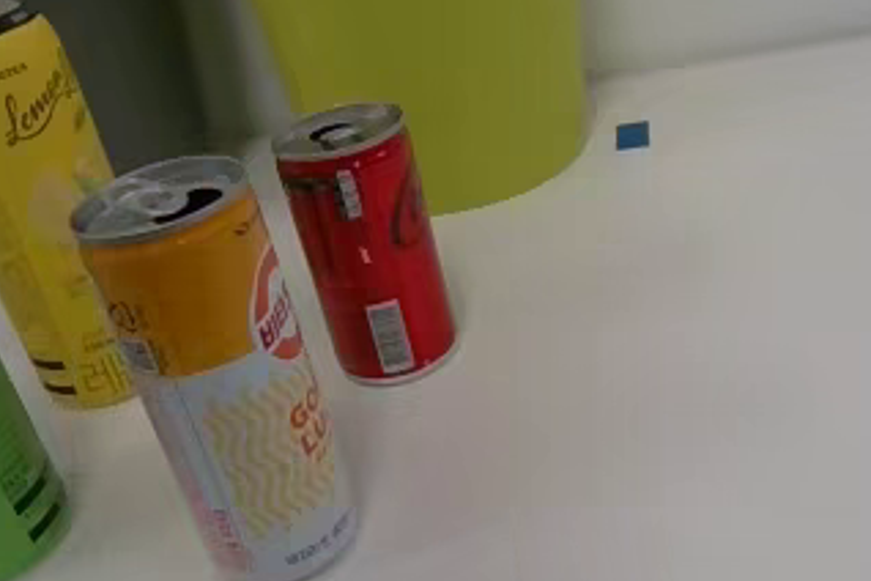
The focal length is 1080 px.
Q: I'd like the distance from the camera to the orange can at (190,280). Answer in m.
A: It's about 0.294 metres away.
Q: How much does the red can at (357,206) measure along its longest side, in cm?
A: Estimated 11.1 centimetres.
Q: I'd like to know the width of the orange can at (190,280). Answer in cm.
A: It's about 4.9 centimetres across.
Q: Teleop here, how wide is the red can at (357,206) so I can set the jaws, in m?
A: 0.049 metres
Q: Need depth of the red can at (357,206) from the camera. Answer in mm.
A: Close to 400 millimetres.
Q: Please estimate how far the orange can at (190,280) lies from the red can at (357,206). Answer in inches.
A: Approximately 4.6 inches.
